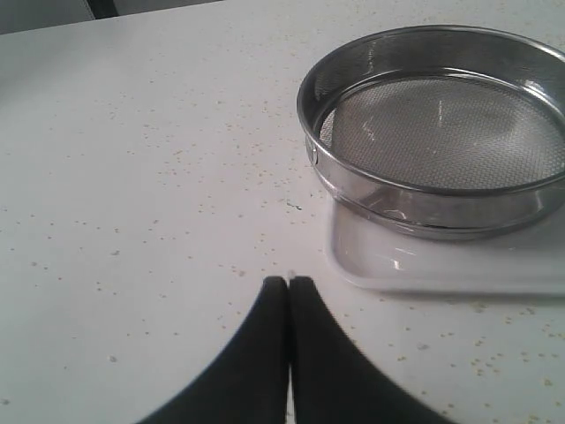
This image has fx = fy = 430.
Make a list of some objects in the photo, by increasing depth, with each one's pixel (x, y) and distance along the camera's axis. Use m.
white plastic tray: [366, 253]; 0.284 m
round metal sieve: [434, 132]; 0.339 m

